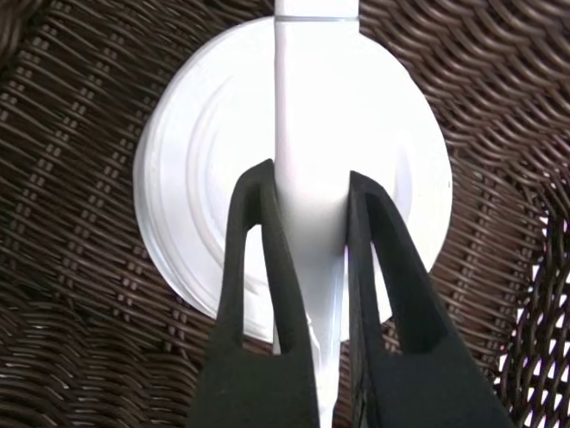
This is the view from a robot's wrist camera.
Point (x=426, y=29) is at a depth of 19 centimetres.
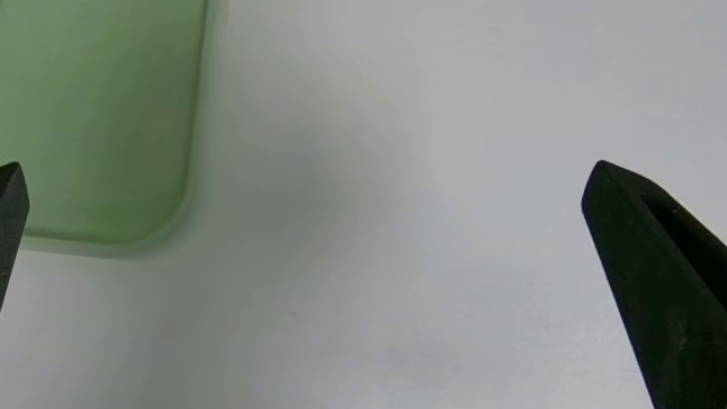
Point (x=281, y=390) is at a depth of 31 centimetres.
